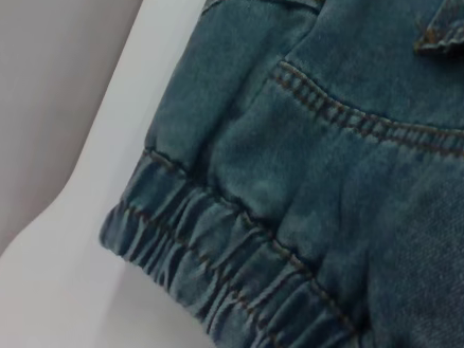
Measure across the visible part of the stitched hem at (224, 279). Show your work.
Real size ≈ 4.3 cm
Endpoints: (194, 315), (268, 230)
Apparent size = √((268 - 194)² + (315 - 230)²) = 113 px
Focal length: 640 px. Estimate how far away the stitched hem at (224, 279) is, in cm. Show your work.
Distance = focal length · real size / apparent size = 640 · 4.3 / 113 = 24.4 cm
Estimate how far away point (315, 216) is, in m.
0.256
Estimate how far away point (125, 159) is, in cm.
31.5
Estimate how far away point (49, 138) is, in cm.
34.0
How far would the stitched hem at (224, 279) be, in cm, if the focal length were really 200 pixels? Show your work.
Distance = focal length · real size / apparent size = 200 · 4.3 / 113 = 7.6 cm
